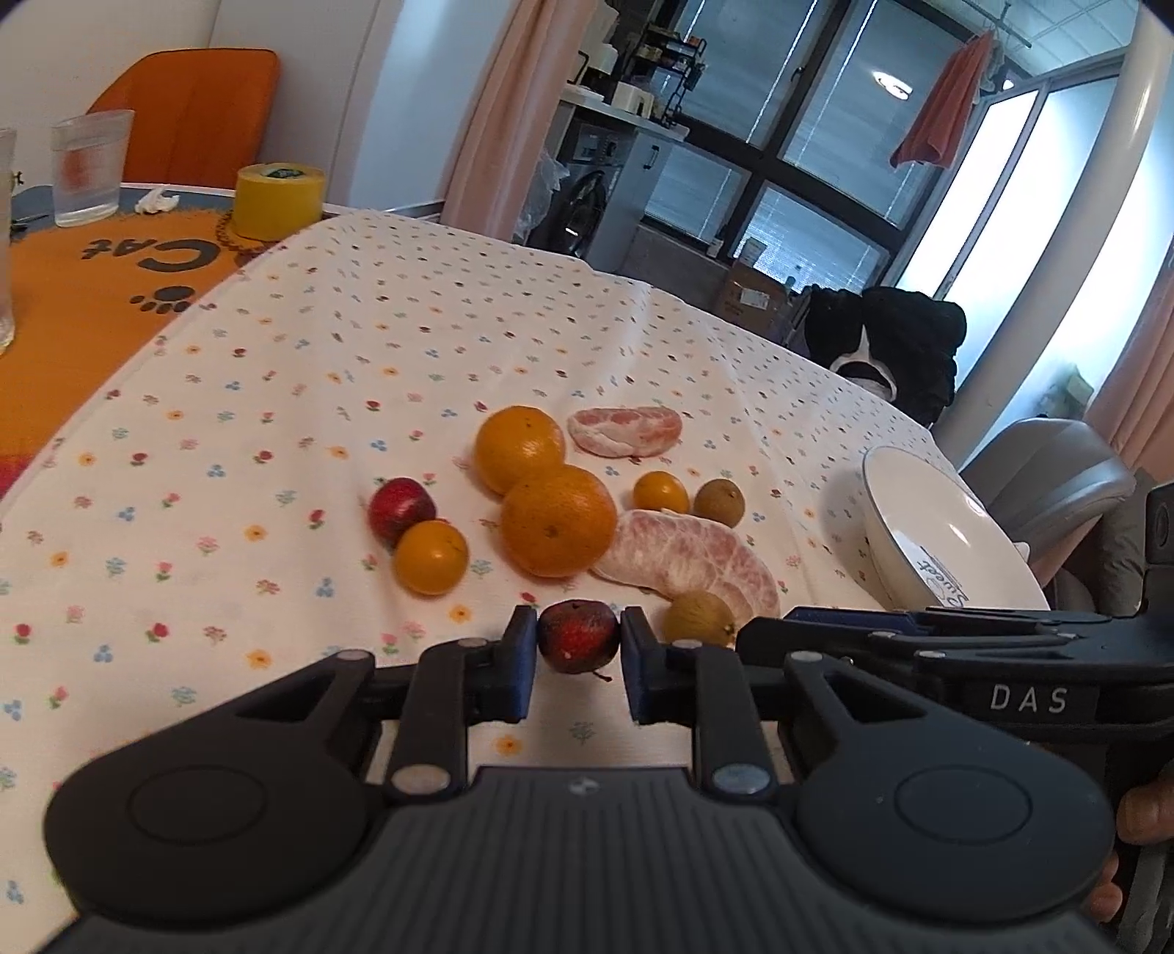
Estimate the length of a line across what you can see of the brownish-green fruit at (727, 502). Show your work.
Actual span ≈ 2.6 cm
Opposite edges: (696, 492), (745, 508)
Apparent span = √((745 − 696)² + (508 − 492)²) = 52 px
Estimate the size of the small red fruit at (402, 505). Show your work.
Actual span ≈ 2.4 cm
Opposite edges: (370, 528), (425, 490)
Apparent span = √((425 − 370)² + (528 − 490)²) = 67 px
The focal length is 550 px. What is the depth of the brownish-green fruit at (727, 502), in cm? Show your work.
Distance = focal length × actual span ÷ apparent span = 550 × 2.6 ÷ 52 = 27.5 cm
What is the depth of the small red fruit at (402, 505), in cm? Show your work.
Distance = focal length × actual span ÷ apparent span = 550 × 2.4 ÷ 67 = 19.7 cm
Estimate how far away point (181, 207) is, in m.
0.35
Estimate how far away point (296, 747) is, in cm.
6.0
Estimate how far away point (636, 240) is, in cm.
263.1
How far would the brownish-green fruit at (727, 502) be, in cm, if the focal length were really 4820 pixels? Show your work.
Distance = focal length × actual span ÷ apparent span = 4820 × 2.6 ÷ 52 = 241.0 cm
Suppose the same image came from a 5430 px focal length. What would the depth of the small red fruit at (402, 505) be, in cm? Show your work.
Distance = focal length × actual span ÷ apparent span = 5430 × 2.4 ÷ 67 = 194.5 cm
